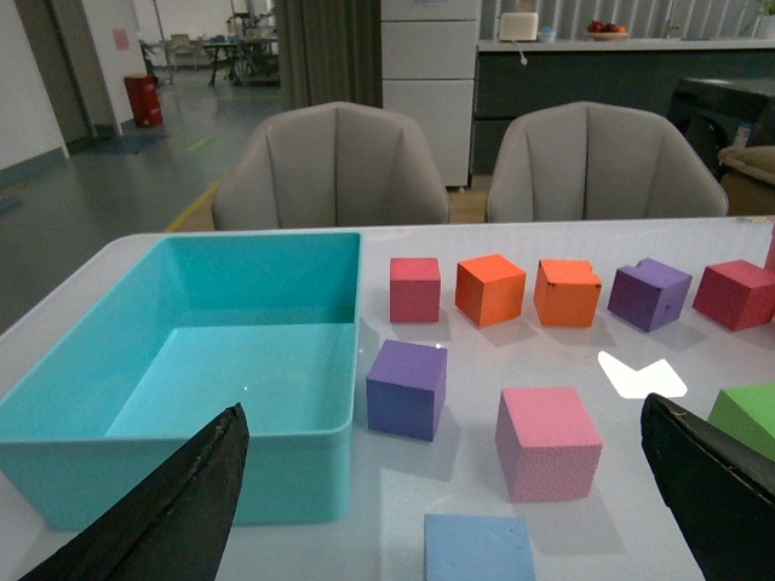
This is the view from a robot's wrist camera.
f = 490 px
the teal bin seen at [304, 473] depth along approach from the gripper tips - 5.5 inches
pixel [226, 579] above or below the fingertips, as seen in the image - Below
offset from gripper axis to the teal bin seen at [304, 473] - Left by 2.5 inches, down by 7.5 inches
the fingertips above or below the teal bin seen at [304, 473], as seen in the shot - Above
